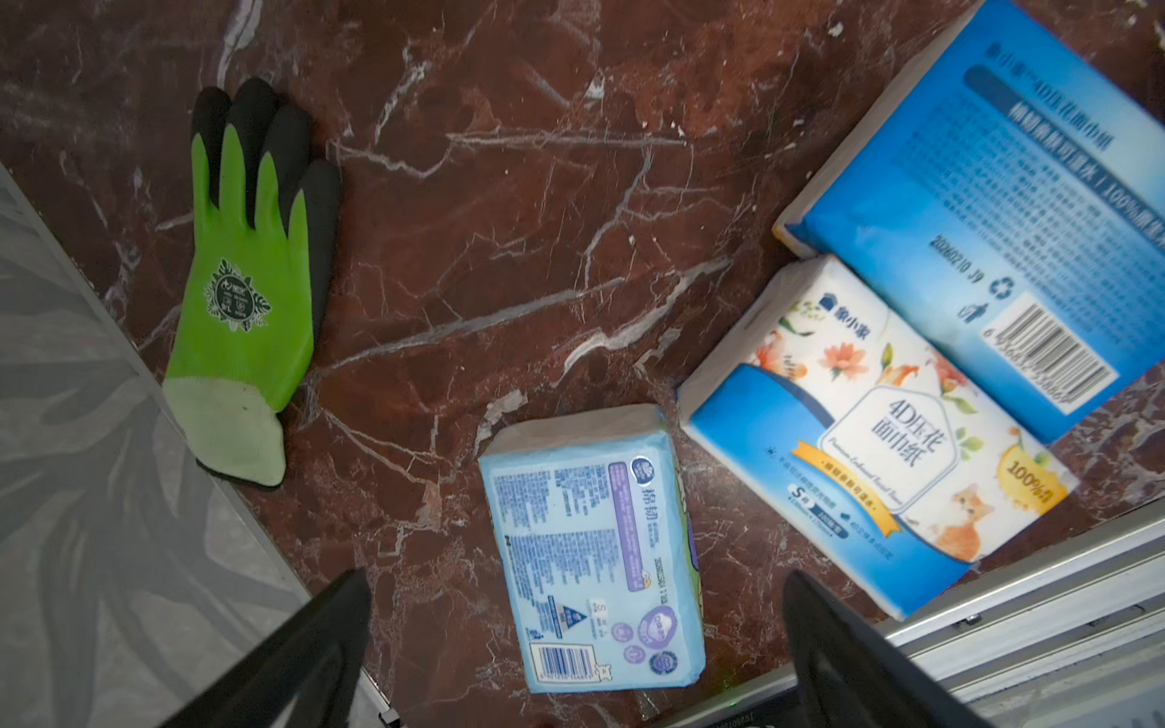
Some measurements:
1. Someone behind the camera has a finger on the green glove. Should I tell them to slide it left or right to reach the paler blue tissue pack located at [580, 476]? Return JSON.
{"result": "right"}
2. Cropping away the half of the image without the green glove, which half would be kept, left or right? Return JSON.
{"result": "left"}
